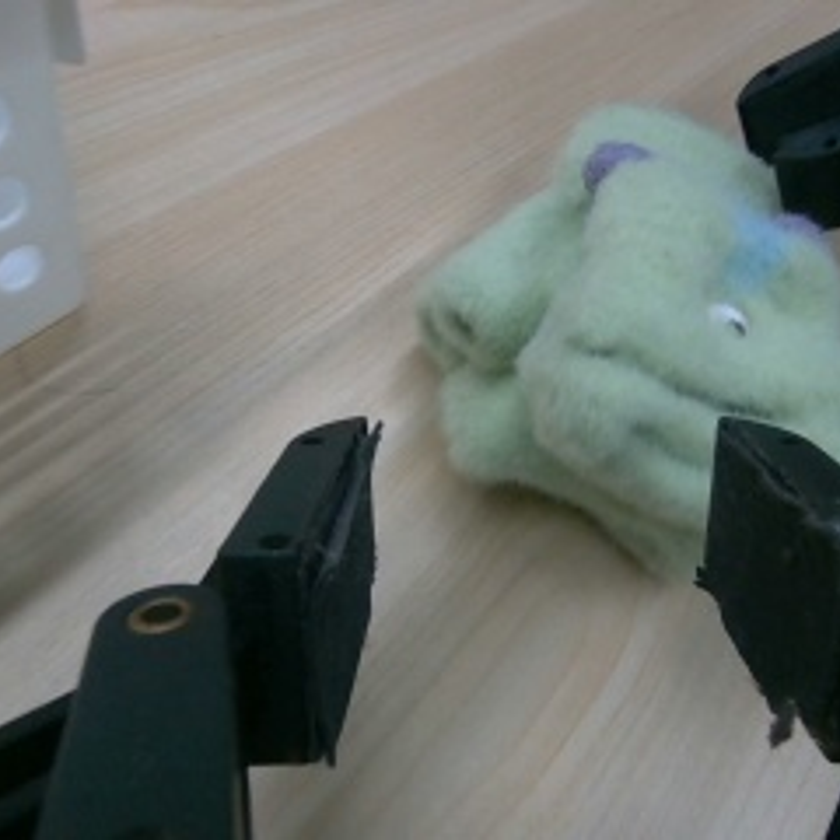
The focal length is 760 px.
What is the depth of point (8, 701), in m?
0.12
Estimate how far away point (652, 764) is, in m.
0.14
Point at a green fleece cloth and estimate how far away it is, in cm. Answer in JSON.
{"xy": [635, 316], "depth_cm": 12.8}
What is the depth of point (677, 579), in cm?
16.2
